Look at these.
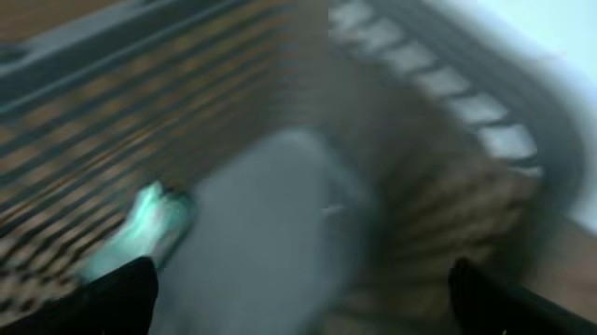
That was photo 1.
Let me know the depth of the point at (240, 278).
about 38.0 cm
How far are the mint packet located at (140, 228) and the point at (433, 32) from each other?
about 36.0 cm
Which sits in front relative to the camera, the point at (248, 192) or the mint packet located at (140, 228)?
the mint packet located at (140, 228)
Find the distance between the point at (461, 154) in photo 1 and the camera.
about 26.6 cm
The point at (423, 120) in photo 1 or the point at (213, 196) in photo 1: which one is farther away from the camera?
the point at (213, 196) in photo 1
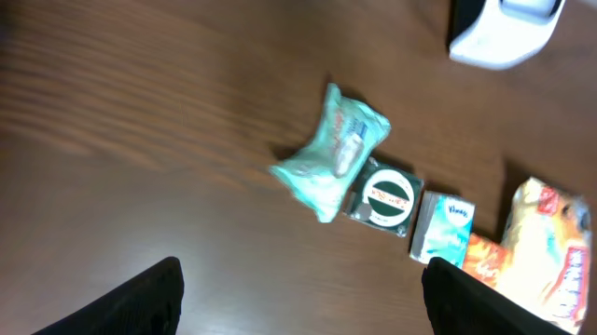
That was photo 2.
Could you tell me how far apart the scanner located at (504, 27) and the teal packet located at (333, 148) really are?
about 20.6 cm
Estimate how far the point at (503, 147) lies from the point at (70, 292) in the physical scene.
about 47.2 cm
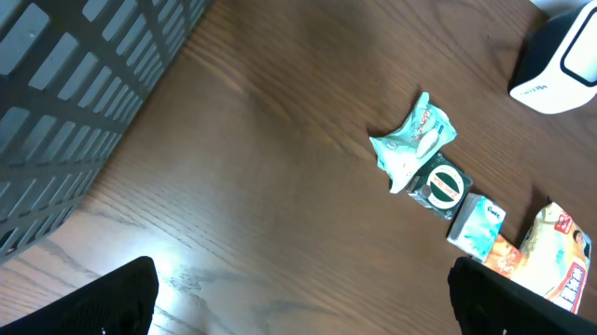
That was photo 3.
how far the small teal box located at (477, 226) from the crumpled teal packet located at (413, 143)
about 14.2 cm
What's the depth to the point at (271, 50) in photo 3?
about 35.8 cm
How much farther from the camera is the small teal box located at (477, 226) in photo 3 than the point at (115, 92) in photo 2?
12.5 cm
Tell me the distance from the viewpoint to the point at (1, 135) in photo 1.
about 21.4 cm
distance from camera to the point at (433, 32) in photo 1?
about 23.6 cm
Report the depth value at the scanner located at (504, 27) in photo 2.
about 29.1 cm
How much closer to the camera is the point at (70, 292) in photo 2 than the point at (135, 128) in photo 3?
6.8 cm
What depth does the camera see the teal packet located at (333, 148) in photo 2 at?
about 28.0 cm
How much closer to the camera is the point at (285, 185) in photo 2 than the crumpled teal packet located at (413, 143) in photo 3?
6.9 cm
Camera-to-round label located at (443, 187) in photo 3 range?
about 38.4 cm
